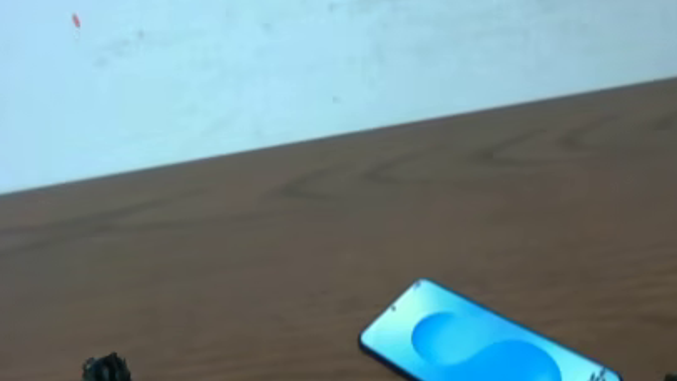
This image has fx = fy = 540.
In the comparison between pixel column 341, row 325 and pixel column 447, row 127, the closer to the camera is pixel column 341, row 325.
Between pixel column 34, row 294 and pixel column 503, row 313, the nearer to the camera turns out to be pixel column 503, row 313.
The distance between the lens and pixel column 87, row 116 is 59.3 cm.
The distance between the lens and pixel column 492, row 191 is 49.0 cm.
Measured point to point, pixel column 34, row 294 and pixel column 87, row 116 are 20.4 cm apart.
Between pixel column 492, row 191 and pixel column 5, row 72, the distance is 48.3 cm.
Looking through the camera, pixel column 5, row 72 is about 56.4 cm away.
